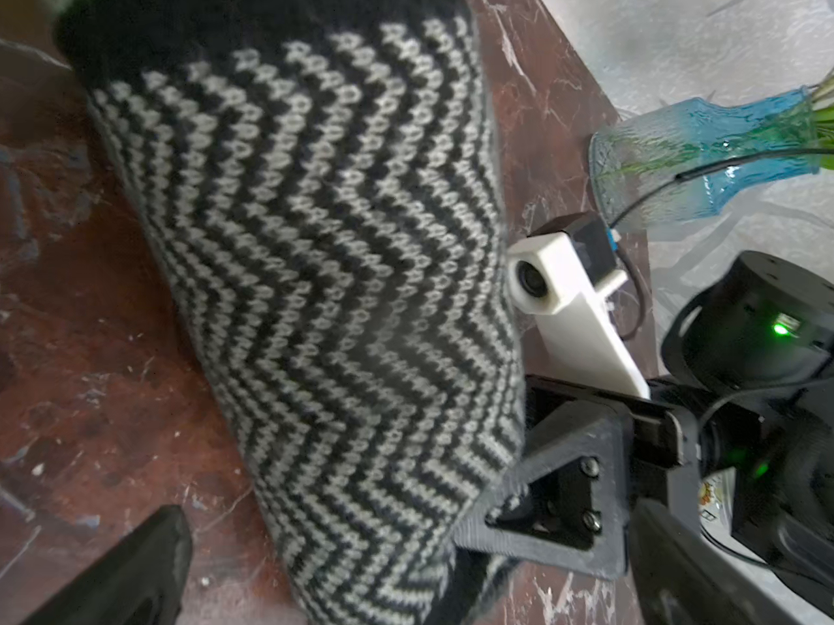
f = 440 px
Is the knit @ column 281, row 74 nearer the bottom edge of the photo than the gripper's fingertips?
no
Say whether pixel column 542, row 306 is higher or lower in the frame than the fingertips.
higher
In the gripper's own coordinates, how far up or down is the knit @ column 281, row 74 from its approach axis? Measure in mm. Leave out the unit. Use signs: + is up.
82
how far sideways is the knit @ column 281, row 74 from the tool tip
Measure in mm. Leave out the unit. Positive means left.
25
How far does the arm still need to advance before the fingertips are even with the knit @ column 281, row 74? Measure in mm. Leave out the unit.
33
